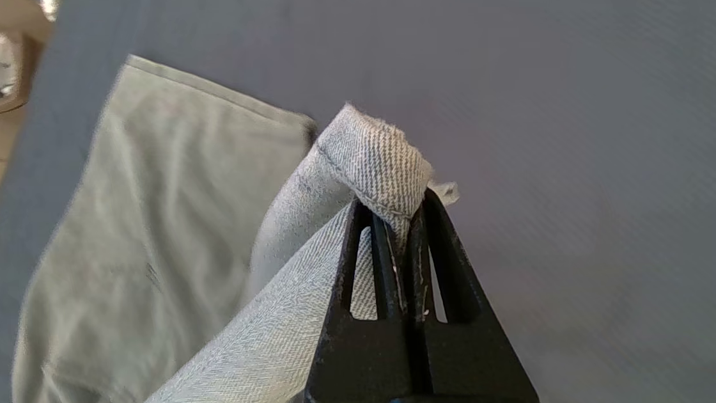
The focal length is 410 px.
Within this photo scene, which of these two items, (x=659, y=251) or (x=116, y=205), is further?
(x=116, y=205)

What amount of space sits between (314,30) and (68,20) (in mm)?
407

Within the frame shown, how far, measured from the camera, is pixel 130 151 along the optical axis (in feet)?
1.70

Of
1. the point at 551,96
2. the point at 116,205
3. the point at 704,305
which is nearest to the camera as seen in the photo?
the point at 704,305

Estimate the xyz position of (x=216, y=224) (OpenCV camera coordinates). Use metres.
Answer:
(-0.163, 0.026, 0.472)

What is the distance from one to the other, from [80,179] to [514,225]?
543mm

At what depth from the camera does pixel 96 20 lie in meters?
0.60

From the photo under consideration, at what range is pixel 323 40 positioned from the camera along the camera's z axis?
0.49 meters

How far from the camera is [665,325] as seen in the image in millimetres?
325

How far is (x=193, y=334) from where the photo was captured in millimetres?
441

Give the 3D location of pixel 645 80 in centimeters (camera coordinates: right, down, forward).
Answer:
(27.1, -11.4, 38.4)

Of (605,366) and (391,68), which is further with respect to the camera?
(391,68)

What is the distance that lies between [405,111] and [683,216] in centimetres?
27.0

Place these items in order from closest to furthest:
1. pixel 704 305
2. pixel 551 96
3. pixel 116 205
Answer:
pixel 704 305 < pixel 551 96 < pixel 116 205

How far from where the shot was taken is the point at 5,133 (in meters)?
1.29

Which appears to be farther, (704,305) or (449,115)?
(449,115)

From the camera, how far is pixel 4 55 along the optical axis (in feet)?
4.07

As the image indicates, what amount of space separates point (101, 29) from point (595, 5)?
0.65 meters

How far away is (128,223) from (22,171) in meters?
0.21

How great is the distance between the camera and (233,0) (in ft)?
1.77

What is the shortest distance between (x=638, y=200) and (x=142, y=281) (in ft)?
1.71

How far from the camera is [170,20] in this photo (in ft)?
1.85

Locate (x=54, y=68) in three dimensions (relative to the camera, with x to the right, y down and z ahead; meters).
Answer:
(-0.450, -0.196, 0.599)
